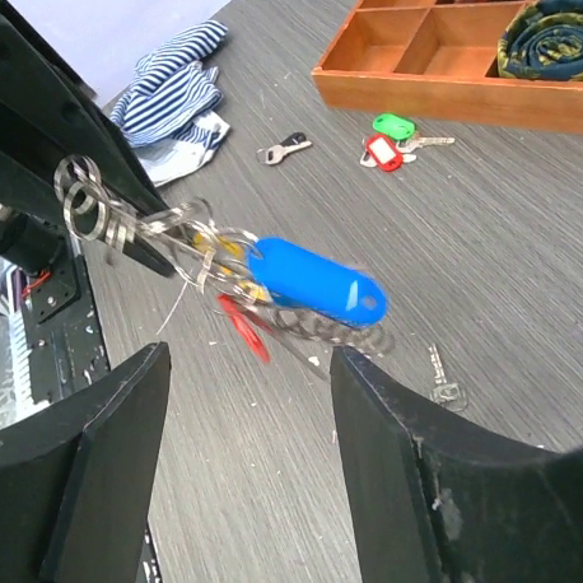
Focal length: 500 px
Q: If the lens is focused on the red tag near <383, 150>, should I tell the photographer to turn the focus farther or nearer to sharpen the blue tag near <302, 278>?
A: Nearer.
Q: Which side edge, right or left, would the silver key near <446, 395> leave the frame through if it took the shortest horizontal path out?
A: Right.
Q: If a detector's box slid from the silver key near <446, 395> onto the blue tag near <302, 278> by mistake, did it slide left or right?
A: Left.
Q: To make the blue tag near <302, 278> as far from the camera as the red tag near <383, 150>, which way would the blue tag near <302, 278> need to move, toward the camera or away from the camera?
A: Away from the camera.
